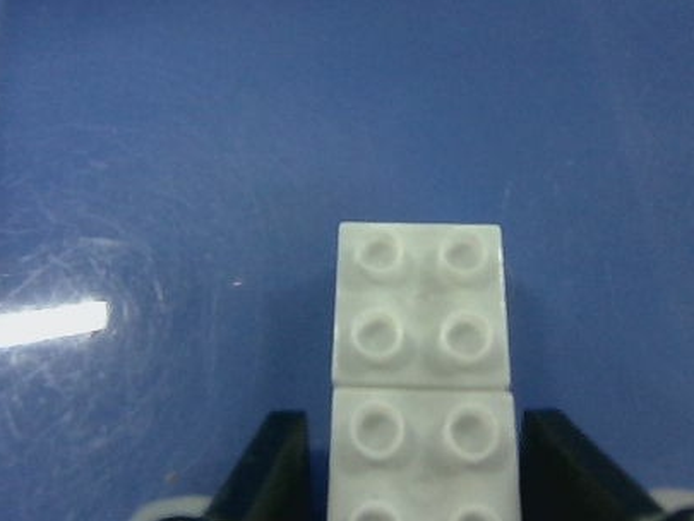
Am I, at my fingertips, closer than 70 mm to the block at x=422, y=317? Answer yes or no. yes
